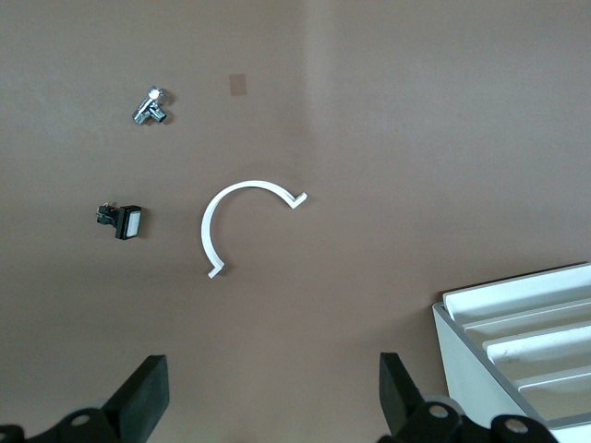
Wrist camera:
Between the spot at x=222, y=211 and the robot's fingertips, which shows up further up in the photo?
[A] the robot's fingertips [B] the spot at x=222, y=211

B

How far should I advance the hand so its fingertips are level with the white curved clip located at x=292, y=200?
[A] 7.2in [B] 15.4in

B

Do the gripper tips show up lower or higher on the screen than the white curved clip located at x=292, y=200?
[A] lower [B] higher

A

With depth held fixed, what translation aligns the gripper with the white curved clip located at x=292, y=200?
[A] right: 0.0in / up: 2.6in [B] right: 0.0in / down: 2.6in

A

